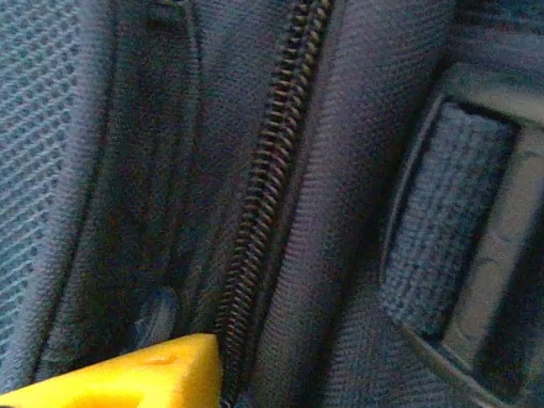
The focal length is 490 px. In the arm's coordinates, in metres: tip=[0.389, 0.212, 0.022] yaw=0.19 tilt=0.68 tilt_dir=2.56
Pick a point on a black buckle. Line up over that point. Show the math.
Black buckle: at (529, 255)
Where the gripper would land: (309, 356)
Offset right in the image ≈ 0.040 m
Offset up in the image ≈ 0.025 m
Image right, in the arm's axes = (cos(yaw), sin(yaw)) = (cos(0.19), sin(0.19)) = (0.982, 0.189)
Image up, in the arm's axes = (-sin(yaw), cos(yaw)) = (-0.189, 0.982)
Move = offset right × image right + offset up × image up = 0.040 × (0.982, 0.189) + 0.025 × (-0.189, 0.982) = (0.035, 0.032) m
Target = tip + move = (0.389, 0.212) + (0.035, 0.032) = (0.424, 0.244) m
Length of the move = √(0.035² + 0.032²) = 0.047 m
Lined up to begin with (within 0.02 m)? 0.047 ≥ 0.02, so no
